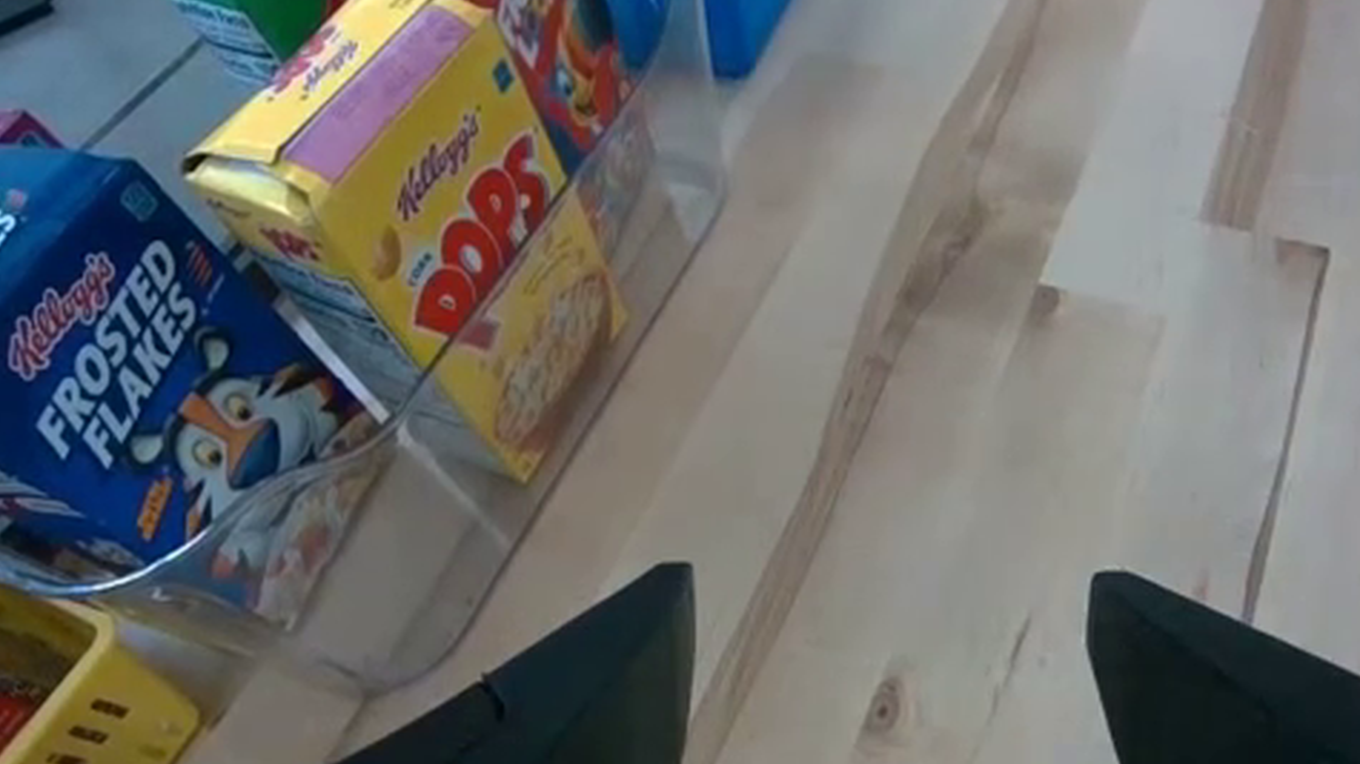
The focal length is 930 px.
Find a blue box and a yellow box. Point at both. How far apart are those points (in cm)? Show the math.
Blue box: pixel (110, 390), depth ~ 21.3 cm
Yellow box: pixel (379, 175), depth ~ 20.7 cm
Difference in the image plane ~ 8.1 cm
Depth difference = 21.3 - 20.7 = 0.6 cm
Distance = sqrt(difference in the image plane**2 + depth difference**2) = sqrt(8.1**2 + 0.6**2) = 8.1 cm
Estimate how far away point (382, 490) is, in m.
0.30
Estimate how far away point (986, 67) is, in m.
0.38
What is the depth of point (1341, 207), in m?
0.32
